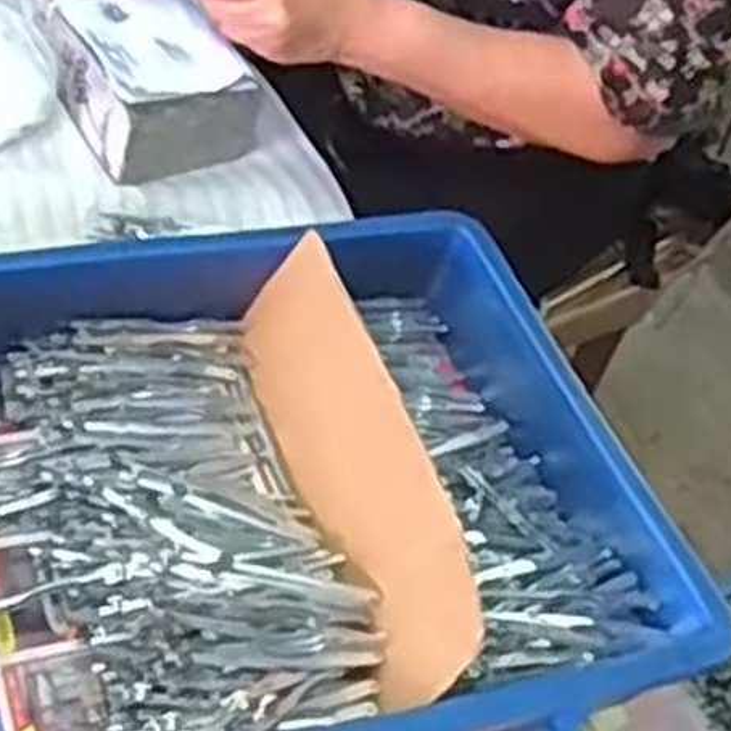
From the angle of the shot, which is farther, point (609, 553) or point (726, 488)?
point (726, 488)

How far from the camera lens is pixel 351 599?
1.958 ft

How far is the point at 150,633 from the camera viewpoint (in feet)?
1.81

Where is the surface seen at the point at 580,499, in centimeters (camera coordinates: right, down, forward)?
(10.9, 6.8, 67.3)

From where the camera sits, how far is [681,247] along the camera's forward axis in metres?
1.11

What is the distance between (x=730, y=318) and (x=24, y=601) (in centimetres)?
122.7

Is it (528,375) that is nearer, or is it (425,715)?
(425,715)

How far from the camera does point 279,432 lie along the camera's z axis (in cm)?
67.2

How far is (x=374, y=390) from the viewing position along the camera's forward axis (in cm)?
63.2

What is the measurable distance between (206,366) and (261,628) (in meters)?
0.17

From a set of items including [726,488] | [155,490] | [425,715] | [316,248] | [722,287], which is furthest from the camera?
[722,287]

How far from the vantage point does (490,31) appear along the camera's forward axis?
81.1cm

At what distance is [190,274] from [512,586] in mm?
234

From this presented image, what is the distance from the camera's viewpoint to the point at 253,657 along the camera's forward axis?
0.56 metres

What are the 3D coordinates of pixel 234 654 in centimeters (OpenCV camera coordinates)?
(-5.8, 12.5, 55.2)

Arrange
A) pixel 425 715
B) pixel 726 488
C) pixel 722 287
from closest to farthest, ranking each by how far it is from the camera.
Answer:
1. pixel 425 715
2. pixel 726 488
3. pixel 722 287

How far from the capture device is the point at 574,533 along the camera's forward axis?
0.66 metres

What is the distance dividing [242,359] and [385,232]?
0.11 metres

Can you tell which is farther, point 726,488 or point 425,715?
point 726,488

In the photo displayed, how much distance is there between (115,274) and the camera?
65.2cm

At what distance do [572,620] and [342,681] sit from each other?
0.11m

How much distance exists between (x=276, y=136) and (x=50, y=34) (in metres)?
0.17

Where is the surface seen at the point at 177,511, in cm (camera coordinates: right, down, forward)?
(-9.1, 7.0, 60.3)
